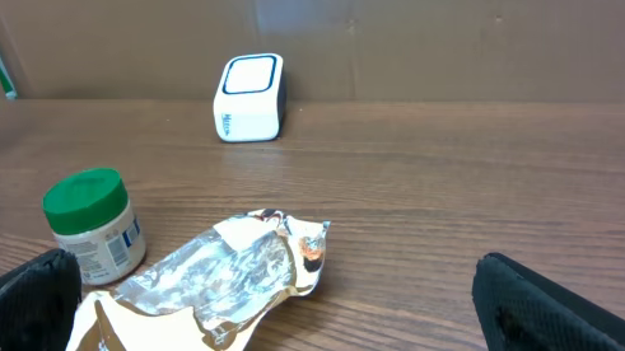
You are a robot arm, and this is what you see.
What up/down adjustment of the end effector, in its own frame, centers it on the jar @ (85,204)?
You'd move 0.127 meters down.
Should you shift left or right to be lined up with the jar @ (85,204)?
Confirmed: left.
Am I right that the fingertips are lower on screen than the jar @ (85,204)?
Yes.
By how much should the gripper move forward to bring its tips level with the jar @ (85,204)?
The jar @ (85,204) is 0.199 meters ahead.
